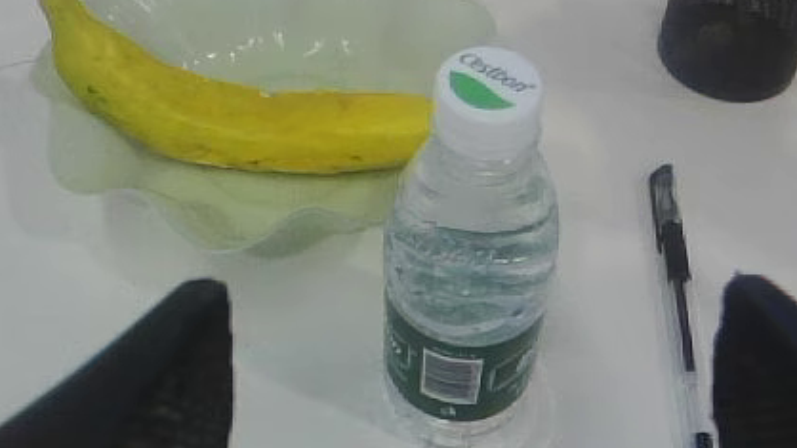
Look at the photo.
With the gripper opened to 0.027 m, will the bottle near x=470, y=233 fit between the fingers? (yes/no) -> no
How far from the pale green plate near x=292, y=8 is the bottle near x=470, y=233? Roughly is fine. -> 0.27 m
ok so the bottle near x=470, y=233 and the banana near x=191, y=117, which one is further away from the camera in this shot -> the banana
